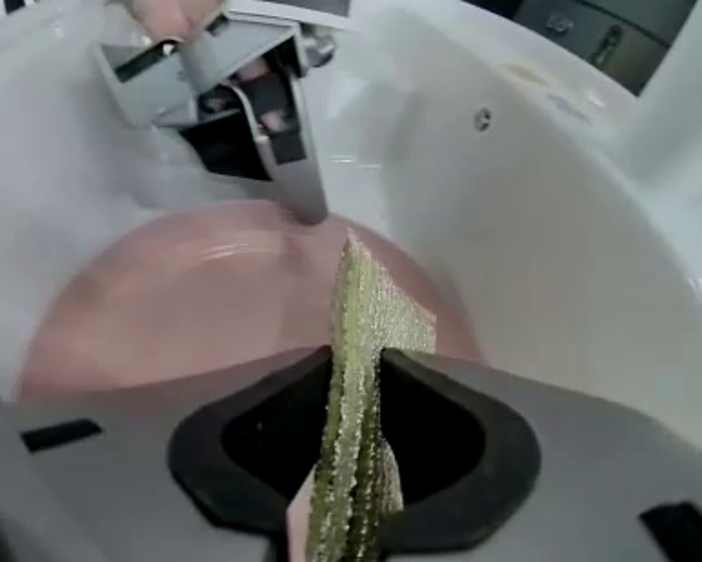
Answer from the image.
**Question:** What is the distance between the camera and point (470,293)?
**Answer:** 17.7 cm

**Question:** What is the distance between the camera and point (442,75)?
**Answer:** 19.1 cm

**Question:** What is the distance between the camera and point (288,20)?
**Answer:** 8.6 cm

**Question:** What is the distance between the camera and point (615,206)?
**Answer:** 9.0 cm

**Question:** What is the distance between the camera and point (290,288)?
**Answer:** 19.7 cm

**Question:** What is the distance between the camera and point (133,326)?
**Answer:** 15.3 cm

